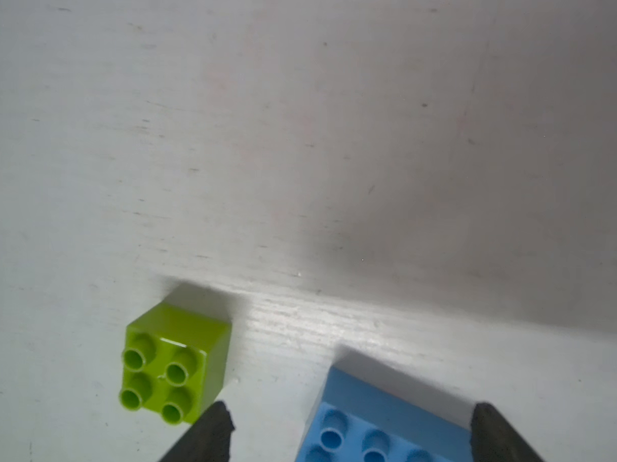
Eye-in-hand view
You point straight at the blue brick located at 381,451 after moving 1 centimeter to the right and 3 centimeters down.
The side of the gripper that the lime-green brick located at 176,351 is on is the left.
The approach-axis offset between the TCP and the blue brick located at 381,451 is 1 centimeter.
